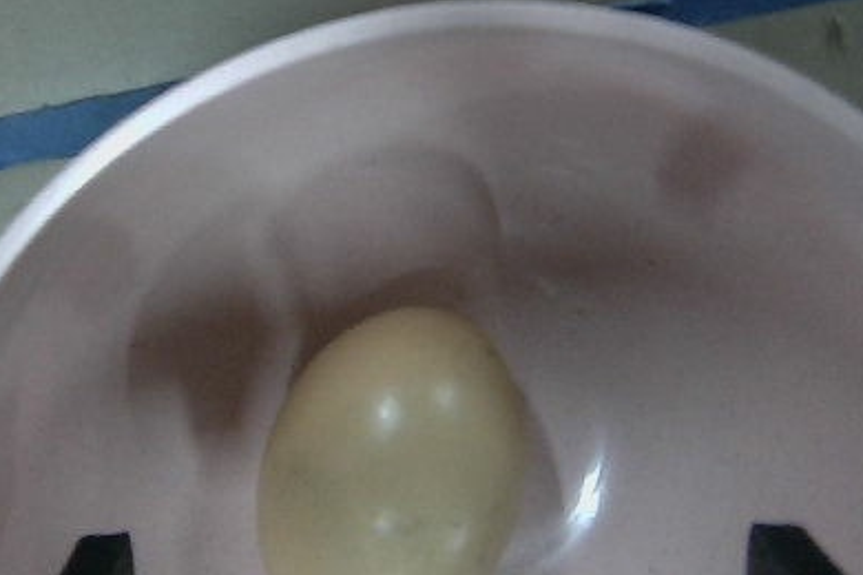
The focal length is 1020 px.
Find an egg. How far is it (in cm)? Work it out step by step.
Pixel: (394, 454)
Opposite edges: (264, 458), (518, 500)
Size in the image = sqrt((518 - 264)**2 + (500 - 458)**2) = 257 px
Physical size ~ 4.3 cm
Distance = focal length * physical size / size in the image = 1020 * 4.3 / 257 = 17.1 cm
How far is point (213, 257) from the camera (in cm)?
17.3
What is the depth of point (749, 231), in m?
0.15
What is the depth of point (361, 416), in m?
0.17
